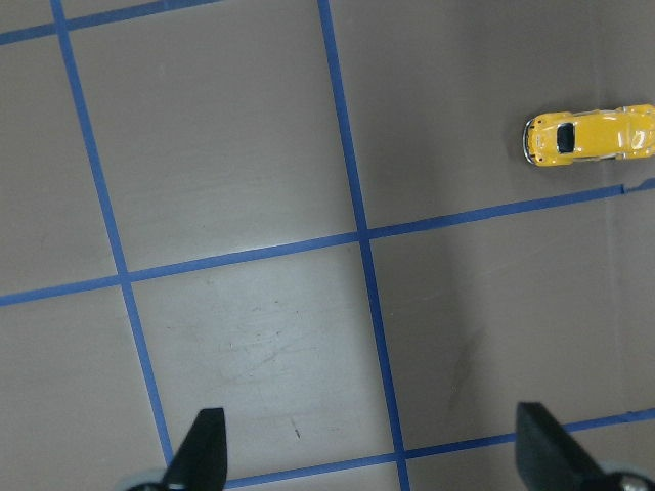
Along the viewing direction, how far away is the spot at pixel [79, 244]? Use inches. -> Roughly 18.3 inches
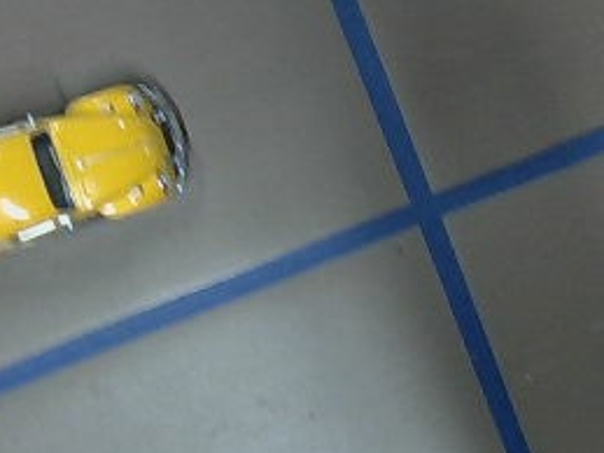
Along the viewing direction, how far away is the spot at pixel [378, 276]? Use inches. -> Roughly 18.0 inches
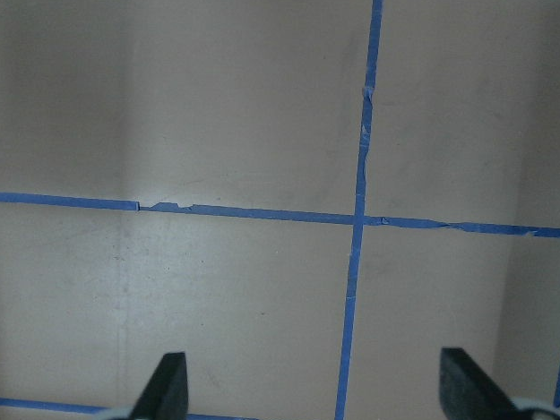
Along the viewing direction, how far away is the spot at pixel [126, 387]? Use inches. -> Roughly 18.6 inches
